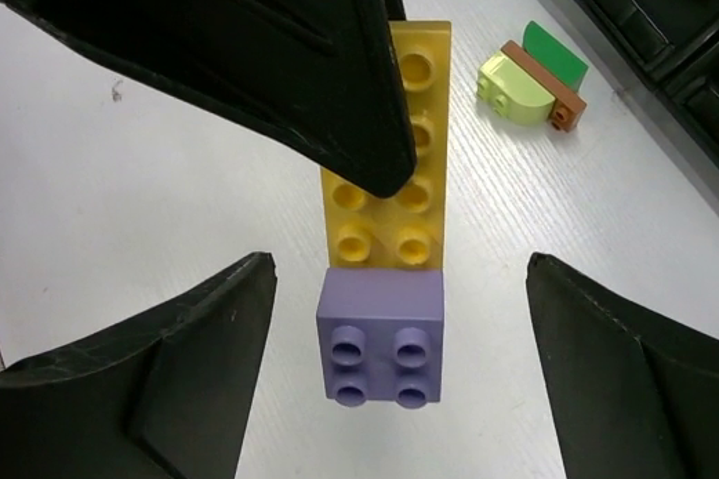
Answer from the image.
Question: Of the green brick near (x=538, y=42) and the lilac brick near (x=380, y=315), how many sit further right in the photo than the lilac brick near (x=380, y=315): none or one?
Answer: One

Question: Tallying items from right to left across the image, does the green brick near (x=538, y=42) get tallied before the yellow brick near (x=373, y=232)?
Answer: Yes

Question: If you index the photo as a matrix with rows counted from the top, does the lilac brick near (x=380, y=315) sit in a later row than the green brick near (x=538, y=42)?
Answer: Yes

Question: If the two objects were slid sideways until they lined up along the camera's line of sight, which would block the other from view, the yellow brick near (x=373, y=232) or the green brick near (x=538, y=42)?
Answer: The yellow brick

